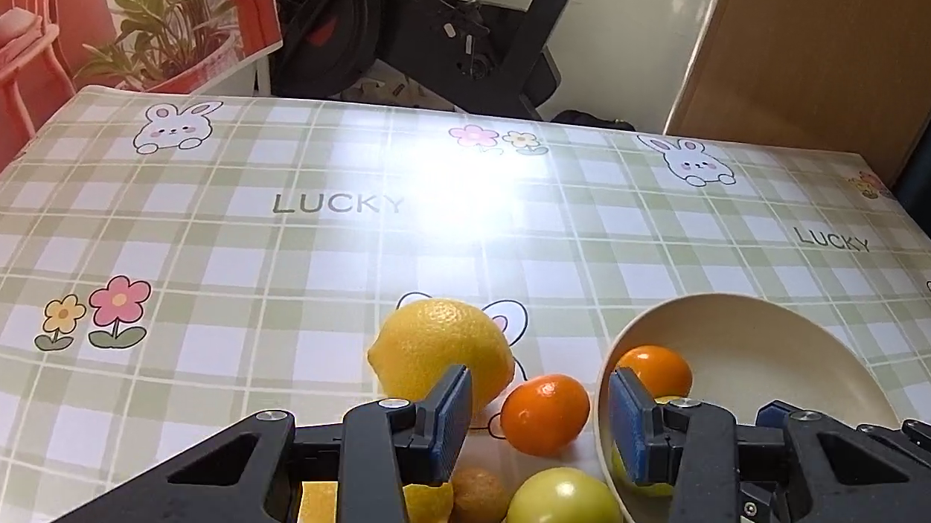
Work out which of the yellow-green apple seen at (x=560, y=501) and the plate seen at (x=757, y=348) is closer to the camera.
It looks like the yellow-green apple is nearer.
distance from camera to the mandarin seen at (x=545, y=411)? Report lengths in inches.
Maybe 9.5 in.
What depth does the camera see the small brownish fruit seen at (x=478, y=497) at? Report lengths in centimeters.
21.1 cm or so.
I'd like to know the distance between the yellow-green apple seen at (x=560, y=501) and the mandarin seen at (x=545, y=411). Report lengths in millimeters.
Estimated: 51 mm.
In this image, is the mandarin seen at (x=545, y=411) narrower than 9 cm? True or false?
true
